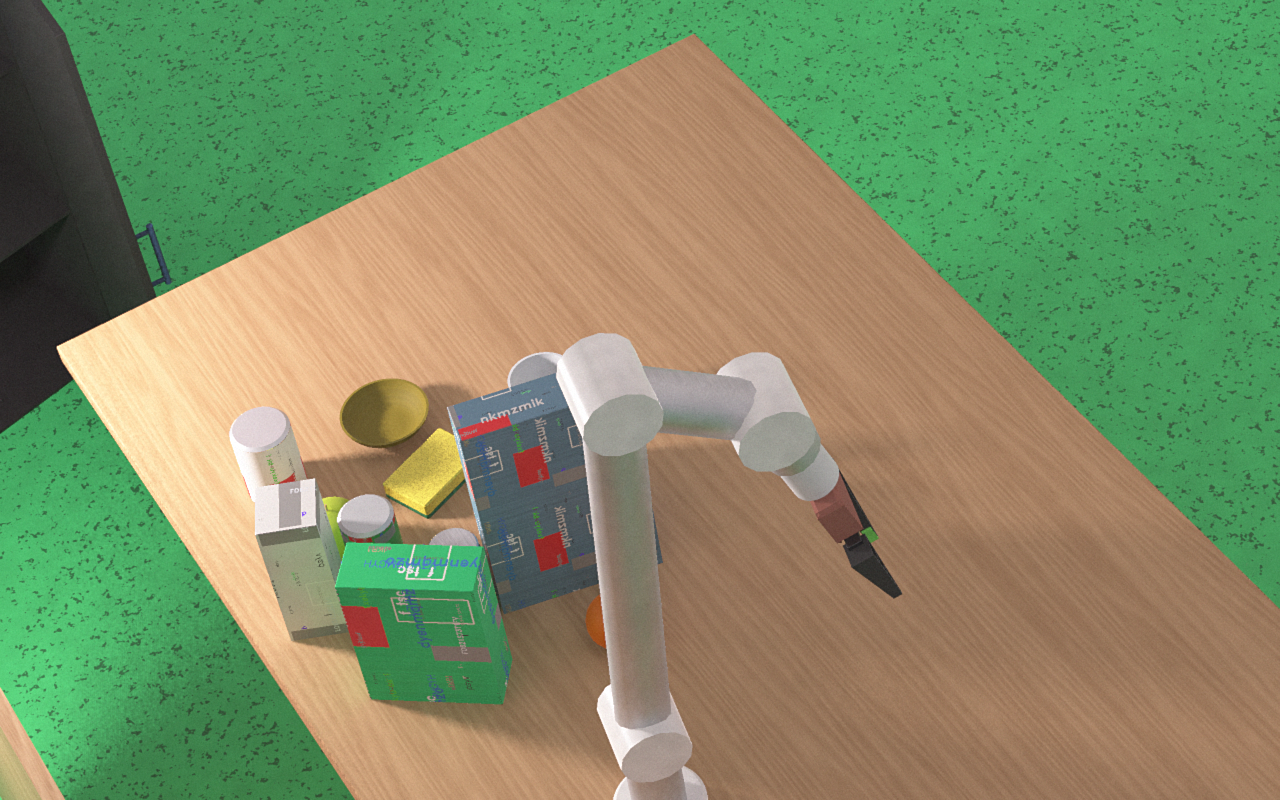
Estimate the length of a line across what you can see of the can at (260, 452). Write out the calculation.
True size: about 7.3 cm
Edge pixels: (237, 460), (295, 441)
Apparent size = sqrt((295 - 237)^2 + (460 - 441)^2) = 61 px
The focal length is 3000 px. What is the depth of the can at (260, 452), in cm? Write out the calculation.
Distance from the camera = focal length * true size / apparent size = 3000 * 7.3 / 61 = 359.0 cm
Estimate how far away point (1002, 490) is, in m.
3.53
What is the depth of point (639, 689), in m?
3.06
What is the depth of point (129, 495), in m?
4.91
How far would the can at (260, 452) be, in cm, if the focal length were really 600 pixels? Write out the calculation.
Distance from the camera = focal length * true size / apparent size = 600 * 7.3 / 61 = 71.8 cm
